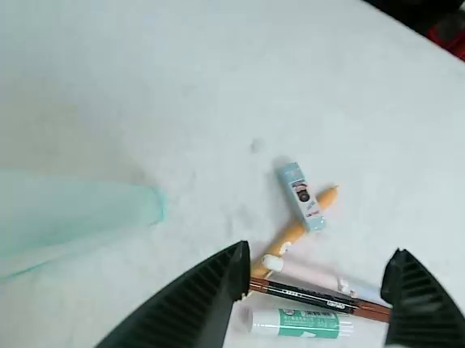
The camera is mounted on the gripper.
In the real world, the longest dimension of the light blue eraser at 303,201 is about 57 millimeters.
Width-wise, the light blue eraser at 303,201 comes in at 20 millimeters.
